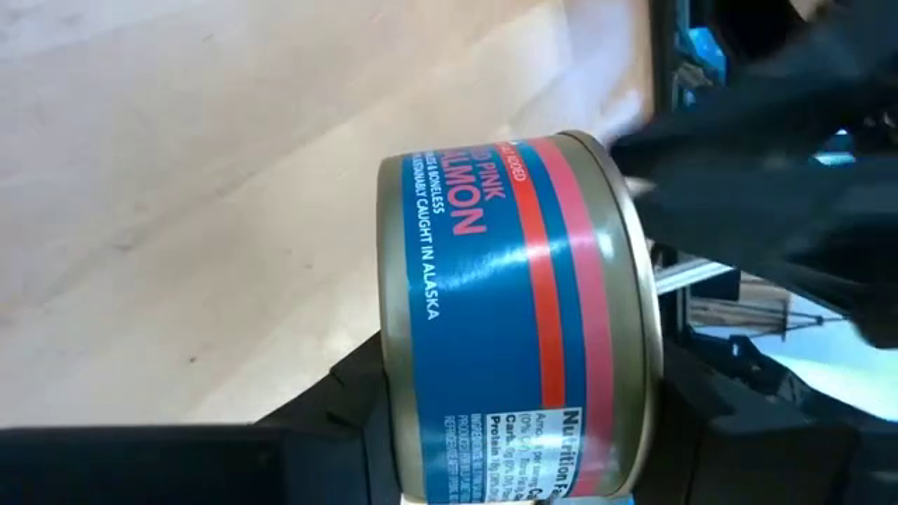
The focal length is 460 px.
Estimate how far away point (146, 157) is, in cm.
12.0
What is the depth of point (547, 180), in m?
0.081
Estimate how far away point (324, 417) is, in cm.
6.1
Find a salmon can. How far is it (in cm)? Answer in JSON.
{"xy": [517, 316], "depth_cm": 7.1}
